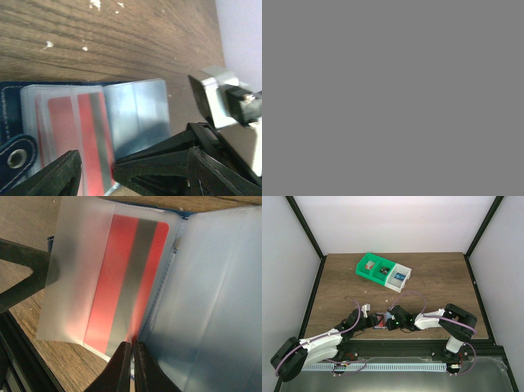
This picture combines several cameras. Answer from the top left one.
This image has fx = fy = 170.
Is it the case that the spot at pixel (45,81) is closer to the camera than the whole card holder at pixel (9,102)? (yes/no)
No.
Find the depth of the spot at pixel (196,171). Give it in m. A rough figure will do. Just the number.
0.08
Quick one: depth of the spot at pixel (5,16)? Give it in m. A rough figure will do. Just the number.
0.11
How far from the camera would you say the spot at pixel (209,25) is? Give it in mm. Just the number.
531
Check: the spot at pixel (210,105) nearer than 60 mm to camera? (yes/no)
No.
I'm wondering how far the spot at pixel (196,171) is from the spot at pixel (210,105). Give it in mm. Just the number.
52
